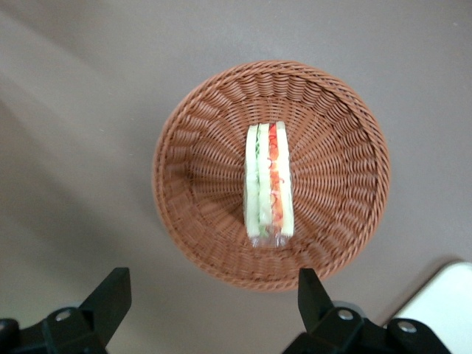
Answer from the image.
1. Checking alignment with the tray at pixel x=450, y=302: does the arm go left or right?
Right.
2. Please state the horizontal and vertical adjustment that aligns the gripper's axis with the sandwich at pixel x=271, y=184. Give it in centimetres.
Right 4.9 cm; up 2.3 cm.
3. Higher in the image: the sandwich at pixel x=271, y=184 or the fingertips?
The sandwich at pixel x=271, y=184.
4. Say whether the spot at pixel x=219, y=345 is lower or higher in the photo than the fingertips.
Lower.
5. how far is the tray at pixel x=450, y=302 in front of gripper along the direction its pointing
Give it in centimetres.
~24.0 cm.
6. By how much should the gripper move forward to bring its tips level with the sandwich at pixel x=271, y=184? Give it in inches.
~6.2 in.
